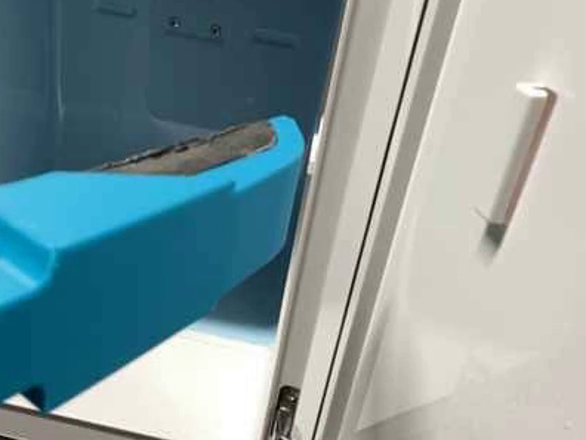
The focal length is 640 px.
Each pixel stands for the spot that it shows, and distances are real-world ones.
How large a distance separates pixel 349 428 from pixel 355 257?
0.07 meters

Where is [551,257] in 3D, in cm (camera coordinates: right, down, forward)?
(5.6, 0.8, 14.4)

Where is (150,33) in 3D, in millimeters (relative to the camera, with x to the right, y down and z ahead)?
(-100, -131, 443)

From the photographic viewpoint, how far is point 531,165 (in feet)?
0.49

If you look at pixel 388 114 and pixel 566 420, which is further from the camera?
pixel 388 114

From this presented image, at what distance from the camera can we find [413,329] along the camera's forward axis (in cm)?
20.5

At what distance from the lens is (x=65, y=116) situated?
18.72 inches

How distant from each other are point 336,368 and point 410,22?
12.9 centimetres

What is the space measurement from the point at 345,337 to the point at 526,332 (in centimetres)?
9.7

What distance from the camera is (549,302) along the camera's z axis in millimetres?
145

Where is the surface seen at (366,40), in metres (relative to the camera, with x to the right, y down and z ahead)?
(0.026, -0.064, 0.227)

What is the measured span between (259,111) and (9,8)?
17.7cm

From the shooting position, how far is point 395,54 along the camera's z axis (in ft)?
0.69

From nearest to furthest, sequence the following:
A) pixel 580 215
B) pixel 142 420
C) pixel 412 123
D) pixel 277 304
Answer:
pixel 580 215 → pixel 412 123 → pixel 142 420 → pixel 277 304

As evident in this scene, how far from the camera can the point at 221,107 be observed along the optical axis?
463mm

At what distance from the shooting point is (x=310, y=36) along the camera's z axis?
432 millimetres

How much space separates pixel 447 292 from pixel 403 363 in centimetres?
3.7

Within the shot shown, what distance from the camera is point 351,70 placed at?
234 mm

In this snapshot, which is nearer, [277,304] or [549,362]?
[549,362]

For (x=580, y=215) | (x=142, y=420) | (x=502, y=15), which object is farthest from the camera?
(x=142, y=420)

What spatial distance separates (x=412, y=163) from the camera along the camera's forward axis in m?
0.20

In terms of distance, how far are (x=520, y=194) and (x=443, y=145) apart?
3.8cm

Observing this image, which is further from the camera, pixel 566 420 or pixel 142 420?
pixel 142 420
